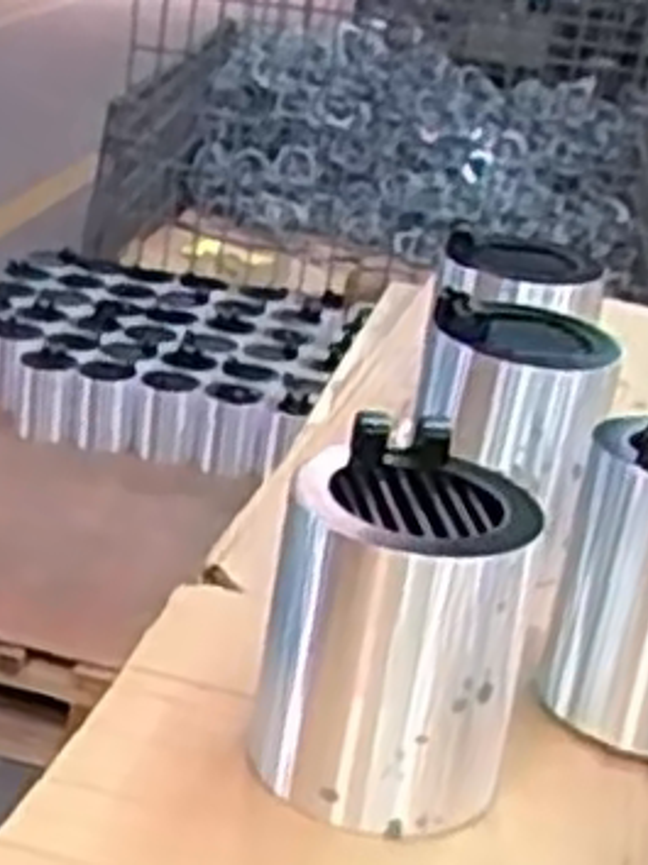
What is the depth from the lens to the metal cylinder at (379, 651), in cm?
55.3
